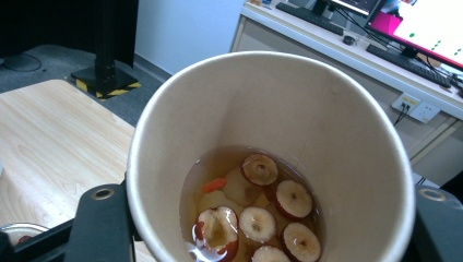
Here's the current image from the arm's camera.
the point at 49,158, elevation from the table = 0.0 cm.
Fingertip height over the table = 32.8 cm.
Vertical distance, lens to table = 39.9 cm.
